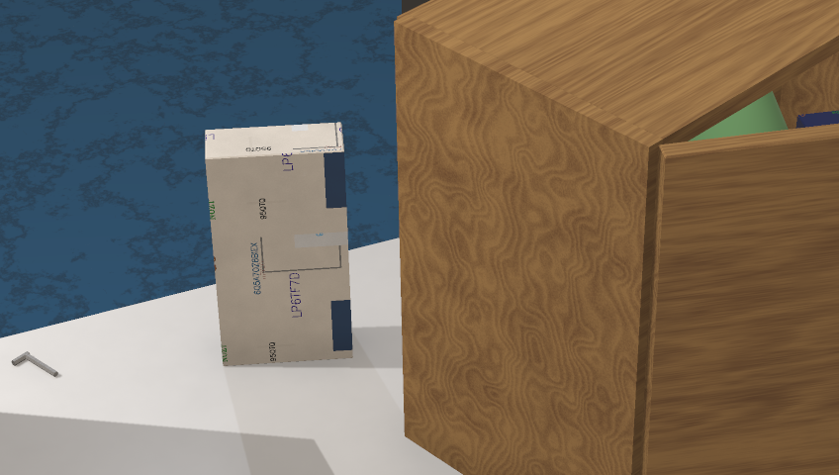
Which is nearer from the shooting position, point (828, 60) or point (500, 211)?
point (500, 211)

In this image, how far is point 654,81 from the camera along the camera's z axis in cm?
125.3

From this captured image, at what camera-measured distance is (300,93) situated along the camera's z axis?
3.497 metres

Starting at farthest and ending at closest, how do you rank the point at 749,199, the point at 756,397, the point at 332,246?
the point at 332,246 → the point at 756,397 → the point at 749,199

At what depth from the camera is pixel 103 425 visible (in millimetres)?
1521

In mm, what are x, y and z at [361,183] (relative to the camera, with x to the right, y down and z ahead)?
(-88, -82, 3278)

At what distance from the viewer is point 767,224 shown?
1.227 m

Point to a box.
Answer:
[280, 242]

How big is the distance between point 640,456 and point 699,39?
0.849 feet

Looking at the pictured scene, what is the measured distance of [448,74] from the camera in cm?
129.9

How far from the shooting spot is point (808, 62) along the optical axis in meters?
1.282

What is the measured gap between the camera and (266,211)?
1.498 meters

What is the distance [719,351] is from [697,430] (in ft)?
0.197

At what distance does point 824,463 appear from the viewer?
1343mm

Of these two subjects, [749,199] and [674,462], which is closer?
[749,199]

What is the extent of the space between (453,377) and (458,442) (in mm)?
54

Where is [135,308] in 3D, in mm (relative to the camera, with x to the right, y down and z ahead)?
(-216, 54, 1633)

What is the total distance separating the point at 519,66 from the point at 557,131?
5.0cm
